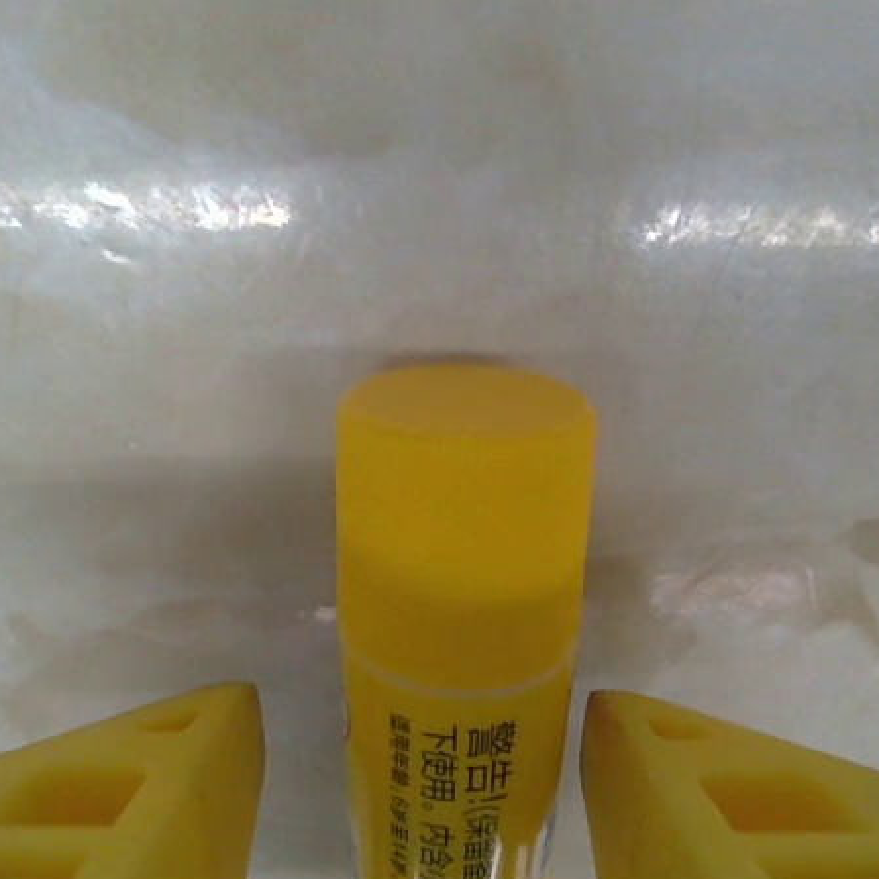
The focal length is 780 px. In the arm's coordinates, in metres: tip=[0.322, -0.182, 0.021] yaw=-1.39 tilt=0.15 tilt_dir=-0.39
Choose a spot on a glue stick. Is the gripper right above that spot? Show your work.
Glue stick: pixel (467, 556)
Spot straight below the gripper: (423, 725)
Offset right in the image: about 0.002 m
Offset up in the image: about 0.032 m
Image right, in the arm's axes = (cos(yaw), sin(yaw)) = (cos(-1.39), sin(-1.39)) = (0.180, -0.984)
Image up, in the arm's axes = (-sin(yaw), cos(yaw)) = (0.984, 0.180)
Move = offset right * image right + offset up * image up = 0.002 * (0.180, -0.984) + 0.032 * (0.984, 0.180) = (0.032, 0.004) m
Target = tip + move = (0.322, -0.182) + (0.032, 0.004) = (0.354, -0.178) m
Distance to move = sqrt(0.032^2 + 0.004^2) = 0.032 m
Lined up (within 0.02 m)? 0.032 >= 0.02, so no
